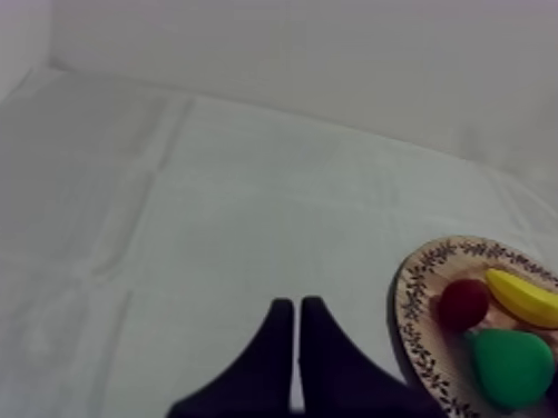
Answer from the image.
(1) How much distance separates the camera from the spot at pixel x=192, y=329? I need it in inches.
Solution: Depth: 12.6 inches.
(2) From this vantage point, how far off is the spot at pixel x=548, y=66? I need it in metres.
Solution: Roughly 0.639 metres.
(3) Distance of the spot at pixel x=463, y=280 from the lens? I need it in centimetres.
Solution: About 39.3 centimetres from the camera.
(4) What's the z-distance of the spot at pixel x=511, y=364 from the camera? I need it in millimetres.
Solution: Depth: 305 millimetres.
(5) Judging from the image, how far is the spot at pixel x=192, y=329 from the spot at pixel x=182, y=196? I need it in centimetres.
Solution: The distance is about 17.5 centimetres.
